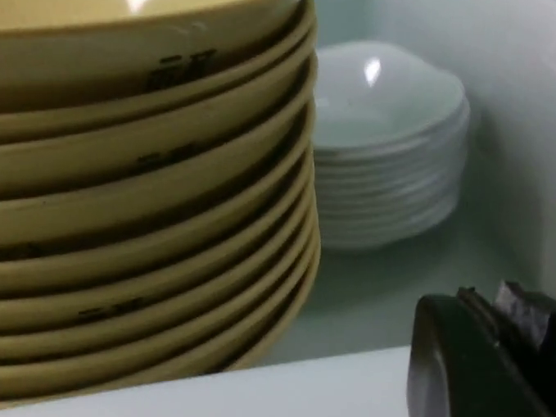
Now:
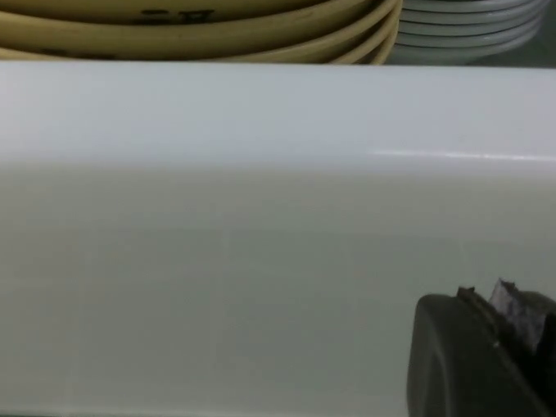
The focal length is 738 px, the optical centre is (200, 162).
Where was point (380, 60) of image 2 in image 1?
[309, 289]
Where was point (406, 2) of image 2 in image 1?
[331, 201]
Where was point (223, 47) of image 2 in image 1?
[157, 332]
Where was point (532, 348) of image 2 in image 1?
on the gripper
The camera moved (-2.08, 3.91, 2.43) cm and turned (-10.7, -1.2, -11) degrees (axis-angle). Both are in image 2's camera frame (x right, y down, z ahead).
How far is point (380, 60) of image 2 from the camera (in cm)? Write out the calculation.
Match in image 1: (309, 289)
Lens distortion: small
Without the rotation = (309, 289) rotated by (10.7, 1.2, 11) degrees = (310, 171)
Parallax in y = 171 - 60 = 111 px
Pixels from centre = 171 - 162 = 9 px
Depth = (focal length * move down - pixels from centre * move ahead) / parallax = (738 * 3.91 - 9 * 2.43) / 111 = (2885.58 - 21.87) / 111 = 2863.71 / 111 = 25.8 cm
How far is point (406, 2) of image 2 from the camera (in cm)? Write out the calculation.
Match in image 1: (331, 201)
Lens distortion: small
Without the rotation = (331, 201) rotated by (10.7, 1.2, 11) degrees = (351, 89)
Parallax in y = 89 - 2 = 87 px
Pixels from centre = 89 - 162 = -73 px
Depth = (focal length * move down - pixels from centre * move ahead) / parallax = (738 * 3.91 - (-73) * 2.43) / 87 = (2885.58 - (-177.39)) / 87 = 3062.97 / 87 = 35.2 cm
